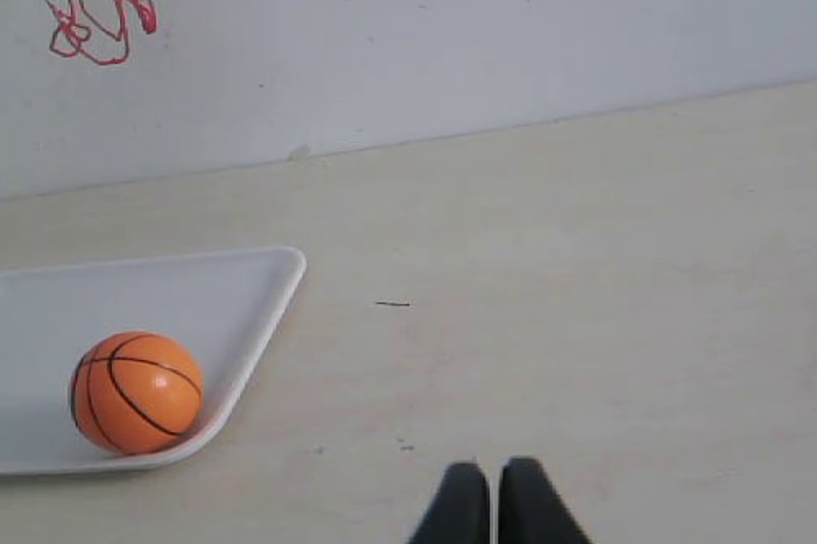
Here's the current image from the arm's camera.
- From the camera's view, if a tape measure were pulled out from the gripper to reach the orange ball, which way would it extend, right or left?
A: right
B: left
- B
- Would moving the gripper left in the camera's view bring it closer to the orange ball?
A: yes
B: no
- A
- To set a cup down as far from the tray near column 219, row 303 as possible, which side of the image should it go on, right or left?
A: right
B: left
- A
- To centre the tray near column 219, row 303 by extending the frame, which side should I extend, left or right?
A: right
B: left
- B
